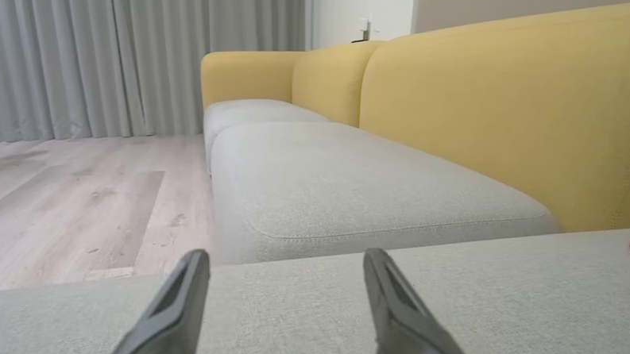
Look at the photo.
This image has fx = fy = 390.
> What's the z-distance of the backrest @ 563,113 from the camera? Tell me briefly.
Its depth is about 733 mm.
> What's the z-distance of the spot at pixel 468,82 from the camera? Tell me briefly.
Its depth is about 998 mm.
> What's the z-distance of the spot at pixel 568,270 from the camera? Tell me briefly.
Its depth is about 362 mm.
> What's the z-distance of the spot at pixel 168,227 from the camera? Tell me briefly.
Its depth is about 1406 mm.
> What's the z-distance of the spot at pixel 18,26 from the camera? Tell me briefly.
Its depth is about 2964 mm.
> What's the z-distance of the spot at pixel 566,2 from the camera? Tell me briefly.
Its depth is about 1103 mm.
